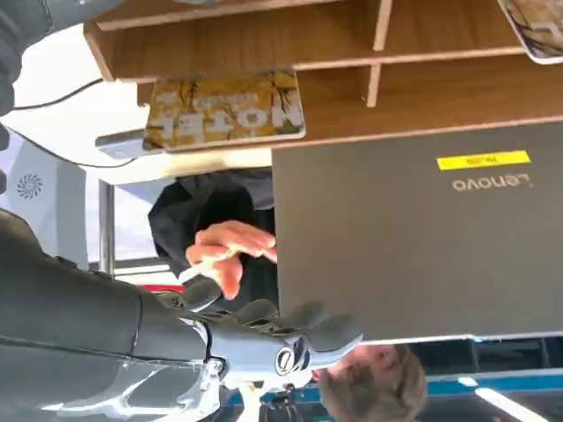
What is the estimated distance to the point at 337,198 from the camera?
324 millimetres

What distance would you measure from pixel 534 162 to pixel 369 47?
258mm

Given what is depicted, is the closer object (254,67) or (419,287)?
(254,67)

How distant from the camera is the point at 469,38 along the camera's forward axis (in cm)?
14.5

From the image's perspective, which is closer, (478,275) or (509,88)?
(509,88)

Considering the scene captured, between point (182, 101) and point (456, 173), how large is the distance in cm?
26.6

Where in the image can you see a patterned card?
(224, 109)

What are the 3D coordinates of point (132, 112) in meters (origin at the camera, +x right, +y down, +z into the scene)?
(-0.169, -0.112, 0.422)

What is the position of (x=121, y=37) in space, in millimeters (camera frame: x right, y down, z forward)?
(-61, -66, 141)

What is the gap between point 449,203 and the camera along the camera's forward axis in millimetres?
314

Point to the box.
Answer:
[463, 98]

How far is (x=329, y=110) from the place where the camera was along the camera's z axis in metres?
0.172

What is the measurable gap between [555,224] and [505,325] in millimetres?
95

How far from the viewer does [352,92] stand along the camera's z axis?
0.572 feet

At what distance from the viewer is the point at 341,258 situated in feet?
0.979

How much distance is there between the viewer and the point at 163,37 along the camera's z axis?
142mm

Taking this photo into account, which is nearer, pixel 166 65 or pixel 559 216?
pixel 166 65

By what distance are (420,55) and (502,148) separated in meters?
0.238

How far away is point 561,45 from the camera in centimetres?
11.1
